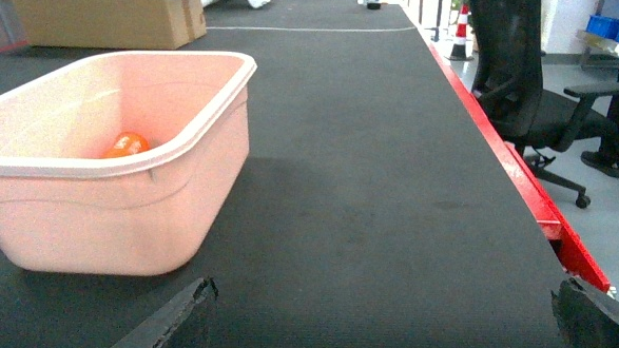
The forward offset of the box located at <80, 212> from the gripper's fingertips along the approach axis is 21.3 cm.
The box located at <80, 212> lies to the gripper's left.
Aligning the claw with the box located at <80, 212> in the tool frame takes 23.1 cm left and 11.8 cm down.
